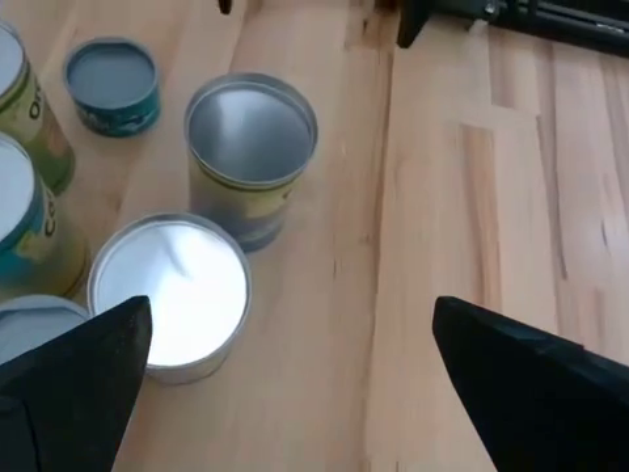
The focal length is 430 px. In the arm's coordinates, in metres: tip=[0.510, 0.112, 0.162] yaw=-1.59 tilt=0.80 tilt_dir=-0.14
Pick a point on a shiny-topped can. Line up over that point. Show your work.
Shiny-topped can: at (171, 260)
Where the gripper would land: (244, 382)
Error right in the image ≈ -0.042 m
Error up in the image ≈ 0.039 m
Image right, in the arm's axes = (cos(yaw), sin(yaw)) = (cos(-1.59), sin(-1.59)) = (-0.019, -1.000)
Image up, in the arm's axes = (-sin(yaw), cos(yaw)) = (1.000, -0.019)
Move = error right × image right + error up × image up = -0.042 × (-0.019, -1.000) + 0.039 × (1.000, -0.019) = (0.040, 0.041) m
Target = tip + move = (0.510, 0.112) + (0.040, 0.041) = (0.550, 0.153) m
Length of the move = √(0.040² + 0.041²) = 0.057 m
Lined up before the move (within 0.02 m)? 0.057 ≥ 0.02, so no
